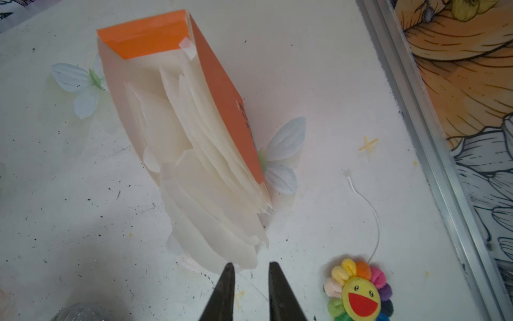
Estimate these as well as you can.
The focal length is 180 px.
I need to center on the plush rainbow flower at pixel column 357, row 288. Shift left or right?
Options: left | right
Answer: right
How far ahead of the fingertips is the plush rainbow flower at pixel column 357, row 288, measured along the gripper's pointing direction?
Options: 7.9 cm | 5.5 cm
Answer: 5.5 cm
